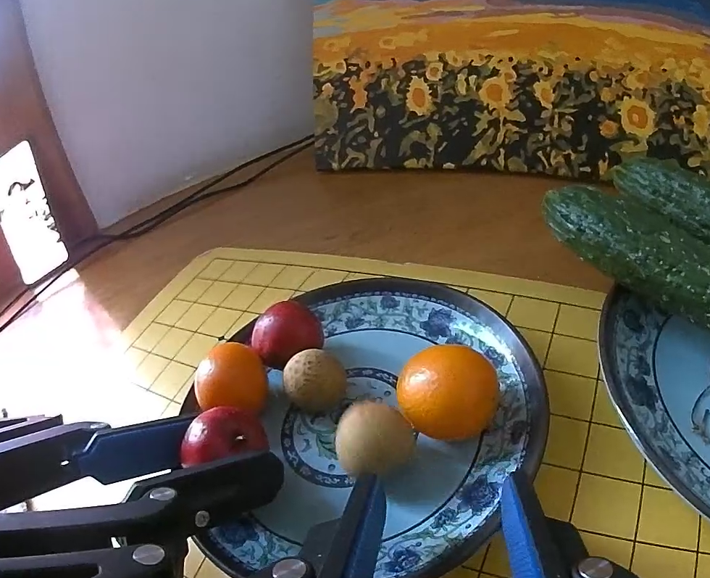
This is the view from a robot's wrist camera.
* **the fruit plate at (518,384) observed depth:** 15 centimetres.
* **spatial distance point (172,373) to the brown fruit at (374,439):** 14 centimetres.
